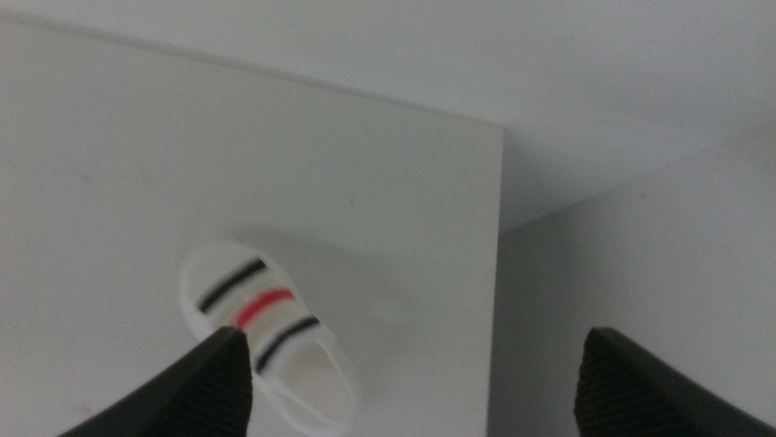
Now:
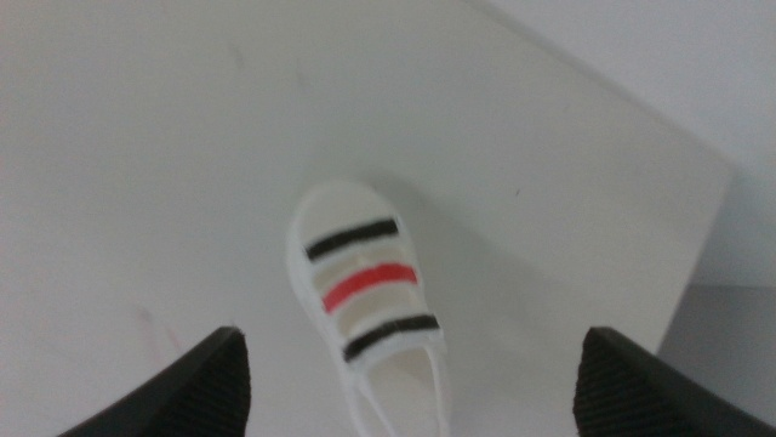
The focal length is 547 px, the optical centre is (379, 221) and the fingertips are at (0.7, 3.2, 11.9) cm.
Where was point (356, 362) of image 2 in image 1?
[267, 372]
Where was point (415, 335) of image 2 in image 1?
[304, 335]
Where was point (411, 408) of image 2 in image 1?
[325, 391]
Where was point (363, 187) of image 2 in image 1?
[228, 243]
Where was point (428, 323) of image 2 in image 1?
[310, 322]
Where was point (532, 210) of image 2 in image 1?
[368, 212]
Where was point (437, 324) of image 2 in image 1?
[317, 320]
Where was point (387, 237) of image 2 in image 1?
[258, 273]
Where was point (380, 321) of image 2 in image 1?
[273, 335]
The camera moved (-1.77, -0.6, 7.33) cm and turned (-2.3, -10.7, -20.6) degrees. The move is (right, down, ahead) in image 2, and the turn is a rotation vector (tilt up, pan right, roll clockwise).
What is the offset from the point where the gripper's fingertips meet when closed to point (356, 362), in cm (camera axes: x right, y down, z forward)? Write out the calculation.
In image 1: (267, 372)
Lens distortion: small
With the camera's turn undone = (267, 372) rotated by (2.3, 10.7, 20.6) degrees = (329, 316)
Parallax in y = 316 - 362 = -46 px
Pixels from centre = 316 - 221 = 95 px
Depth = (focal length × move down - pixels from centre × move ahead) / parallax = (547 × (-0.6) - 95 × 7.33) / (-46) = (-328.2 - 696.35) / (-46) = -1024.55 / (-46) = 22.3 cm
Right of the camera = (x - centre x) × depth / focal length = (356 - 379) × 22.3 / 547 = -0.9 cm
Down from the camera = (y - centre y) × depth / focal length = (362 - 221) × 22.3 / 547 = 5.7 cm
Offset = (right, down, depth) - fingertips = (-0.9, 5.7, 22.3) - (0.7, 3.2, 11.9) = (-1.6, 2.5, 10.4) cm
Between the fingers? no
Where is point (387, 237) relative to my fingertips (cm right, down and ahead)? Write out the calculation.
In image 1: (258, 273)
Lens distortion: small
With the camera's turn undone = (258, 273) rotated by (2.3, 10.7, 20.6) degrees = (354, 224)
Parallax in x = 354 - 387 = -33 px
Pixels from centre = 354 - 379 = -25 px
Depth = (focal length × move right - pixels from centre × move ahead) / parallax = (547 × (-1.77) - (-25) × 7.33) / (-33) = (-968.19 - (-183.25)) / (-33) = -784.94 / (-33) = 23.8 cm
Right of the camera = (x - centre x) × depth / focal length = (387 - 379) × 23.8 / 547 = 0.3 cm
Down from the camera = (y - centre y) × depth / focal length = (237 - 221) × 23.8 / 547 = 0.7 cm
Offset = (right, down, depth) - fingertips = (0.3, 0.7, 23.8) - (0.7, 3.2, 11.9) = (-0.4, -2.5, 11.9) cm
Between the fingers? no
